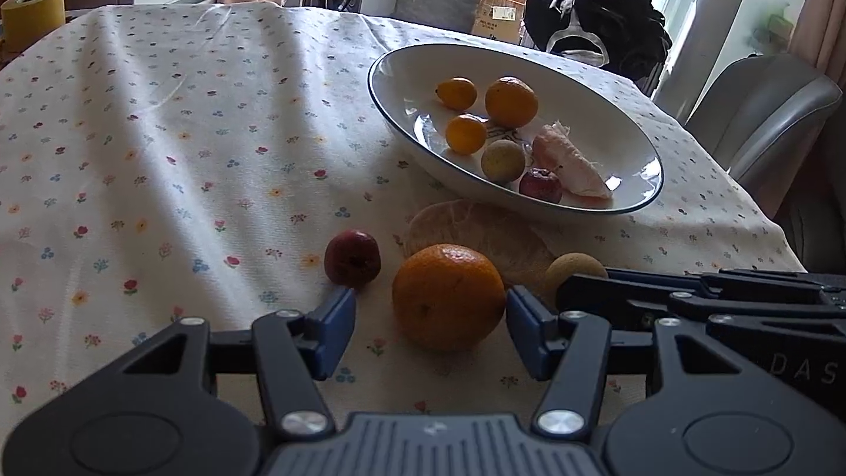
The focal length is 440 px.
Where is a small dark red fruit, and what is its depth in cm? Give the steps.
Position in the image: (353, 258)
Edges: (325, 251), (380, 267)
Size in the image = sqrt((380 - 325)^2 + (267 - 251)^2) = 57 px
Physical size: about 2.4 cm
Distance = focal length * physical size / size in the image = 440 * 2.4 / 57 = 18.5 cm
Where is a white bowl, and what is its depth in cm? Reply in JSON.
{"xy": [378, 95], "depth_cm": 25.5}
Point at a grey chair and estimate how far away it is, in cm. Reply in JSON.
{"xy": [760, 115], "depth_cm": 90.2}
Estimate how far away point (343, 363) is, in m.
0.157
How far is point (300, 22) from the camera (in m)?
0.401
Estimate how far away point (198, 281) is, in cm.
15.8
